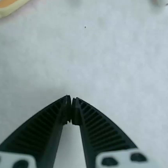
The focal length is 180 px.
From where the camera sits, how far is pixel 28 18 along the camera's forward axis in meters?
0.150

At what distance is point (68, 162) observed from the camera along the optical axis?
142 millimetres

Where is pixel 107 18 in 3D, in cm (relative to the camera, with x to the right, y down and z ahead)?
(2.0, -5.5, 14.9)

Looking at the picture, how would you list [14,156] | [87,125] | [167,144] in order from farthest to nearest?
[167,144], [87,125], [14,156]

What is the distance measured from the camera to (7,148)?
0.275 ft

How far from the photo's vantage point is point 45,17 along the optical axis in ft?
0.493

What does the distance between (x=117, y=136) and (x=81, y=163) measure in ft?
0.202

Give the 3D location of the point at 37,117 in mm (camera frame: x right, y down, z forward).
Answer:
(-28, 20, 107)

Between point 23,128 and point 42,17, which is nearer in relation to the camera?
point 23,128

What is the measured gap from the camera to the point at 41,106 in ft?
0.478

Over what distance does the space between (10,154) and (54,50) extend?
0.093 meters

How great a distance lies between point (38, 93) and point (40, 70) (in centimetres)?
1.9

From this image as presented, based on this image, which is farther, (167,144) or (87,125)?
(167,144)

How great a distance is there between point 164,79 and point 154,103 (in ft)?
0.068

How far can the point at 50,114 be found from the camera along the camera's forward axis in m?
0.112

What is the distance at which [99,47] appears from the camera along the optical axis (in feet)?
0.485

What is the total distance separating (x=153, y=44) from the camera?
0.486 ft

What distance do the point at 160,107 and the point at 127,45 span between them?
5.6cm

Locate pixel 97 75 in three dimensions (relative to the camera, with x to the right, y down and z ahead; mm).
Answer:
(11, -7, 147)

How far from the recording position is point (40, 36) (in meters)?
0.149

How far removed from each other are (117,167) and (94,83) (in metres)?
0.081

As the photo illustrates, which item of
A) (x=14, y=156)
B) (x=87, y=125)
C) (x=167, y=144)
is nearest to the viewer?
(x=14, y=156)

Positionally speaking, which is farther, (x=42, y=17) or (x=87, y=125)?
(x=42, y=17)
